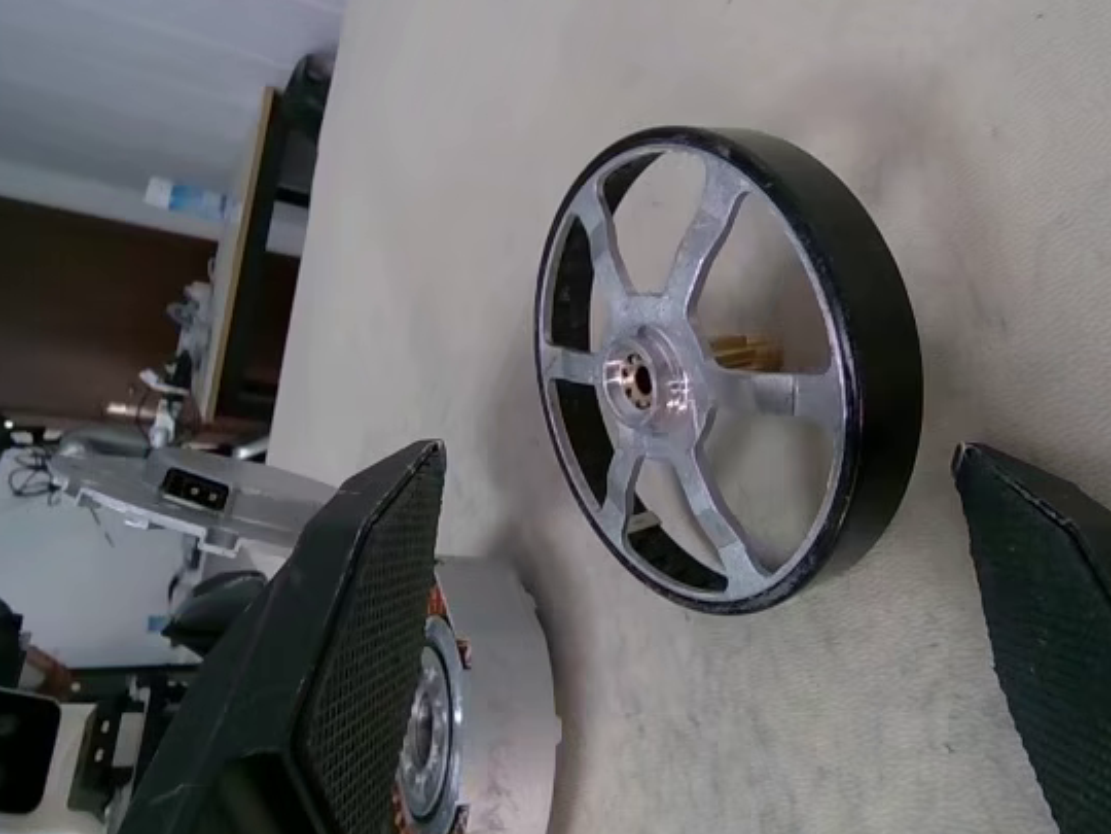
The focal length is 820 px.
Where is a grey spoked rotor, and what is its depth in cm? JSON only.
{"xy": [626, 402], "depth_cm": 13.2}
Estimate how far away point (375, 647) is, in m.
0.077
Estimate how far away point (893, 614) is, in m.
0.118
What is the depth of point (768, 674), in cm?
14.0
